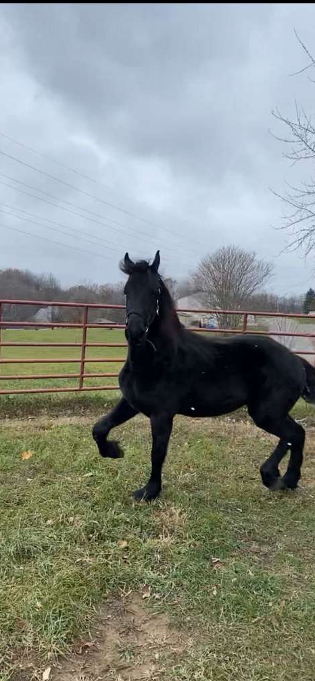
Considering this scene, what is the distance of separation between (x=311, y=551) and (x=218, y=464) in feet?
6.11

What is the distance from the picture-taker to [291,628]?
245 cm

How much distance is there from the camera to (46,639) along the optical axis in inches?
88.2

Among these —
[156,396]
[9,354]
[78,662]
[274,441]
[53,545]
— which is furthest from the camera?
[9,354]

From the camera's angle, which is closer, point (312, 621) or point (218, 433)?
point (312, 621)

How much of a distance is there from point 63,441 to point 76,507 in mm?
1769

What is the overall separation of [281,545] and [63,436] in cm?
297

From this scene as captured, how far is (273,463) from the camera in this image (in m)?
4.36

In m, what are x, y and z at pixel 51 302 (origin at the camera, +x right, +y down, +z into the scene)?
(-1.78, -0.63, 7.80)

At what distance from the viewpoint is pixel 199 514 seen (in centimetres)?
378

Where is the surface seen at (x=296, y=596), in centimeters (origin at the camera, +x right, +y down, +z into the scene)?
(86, 159, 273)

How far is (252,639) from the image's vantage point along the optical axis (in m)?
2.35

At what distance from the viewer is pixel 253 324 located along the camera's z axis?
14.2 metres

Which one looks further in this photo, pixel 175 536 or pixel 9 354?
pixel 9 354

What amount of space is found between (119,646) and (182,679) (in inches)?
15.2

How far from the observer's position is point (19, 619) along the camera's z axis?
2.35 metres

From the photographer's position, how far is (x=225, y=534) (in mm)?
3515

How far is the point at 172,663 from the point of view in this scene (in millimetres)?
2177

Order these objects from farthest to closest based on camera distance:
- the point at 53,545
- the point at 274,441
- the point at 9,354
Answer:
1. the point at 9,354
2. the point at 274,441
3. the point at 53,545

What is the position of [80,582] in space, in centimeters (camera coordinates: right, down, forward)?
(-46, 145, 268)

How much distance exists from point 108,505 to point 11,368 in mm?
12949

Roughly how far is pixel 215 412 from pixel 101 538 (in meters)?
1.50
